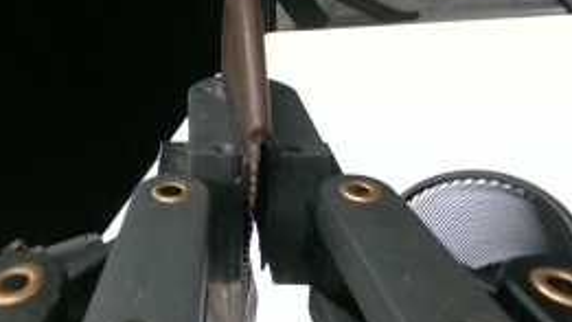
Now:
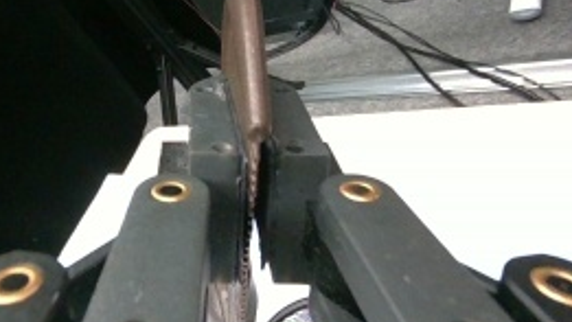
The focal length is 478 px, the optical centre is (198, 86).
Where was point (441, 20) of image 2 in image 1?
out of view
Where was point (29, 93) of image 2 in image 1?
[135, 6]
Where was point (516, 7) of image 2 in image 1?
out of view
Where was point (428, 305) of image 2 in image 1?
on the gripper
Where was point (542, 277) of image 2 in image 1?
on the gripper
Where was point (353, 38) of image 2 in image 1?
out of view
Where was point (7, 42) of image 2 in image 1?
out of view
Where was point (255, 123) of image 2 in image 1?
on the gripper
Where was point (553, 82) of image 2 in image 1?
out of view
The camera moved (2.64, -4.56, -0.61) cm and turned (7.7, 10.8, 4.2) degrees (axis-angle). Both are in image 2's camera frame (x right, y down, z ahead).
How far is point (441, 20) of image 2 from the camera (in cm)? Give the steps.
Same point in image 1: out of view, so can't triangulate
Depth by eye ~ 137.1 cm
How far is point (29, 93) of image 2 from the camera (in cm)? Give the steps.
Same point in image 1: (135, 6)
Lens distortion: small
With the camera's turn undone = (135, 6) rotated by (-7.7, -10.8, -4.2) degrees = (38, 77)
Parallax in y = 77 - 93 = -16 px
Pixels from centre = 77 - 86 = -9 px
Depth = (focal length * move down - pixels from centre * move ahead) / parallax = (478 * (-4.56) - (-9) * (-0.61)) / (-16) = (-2179.68 - 5.49) / (-16) = -2185.17 / (-16) = 136.6 cm
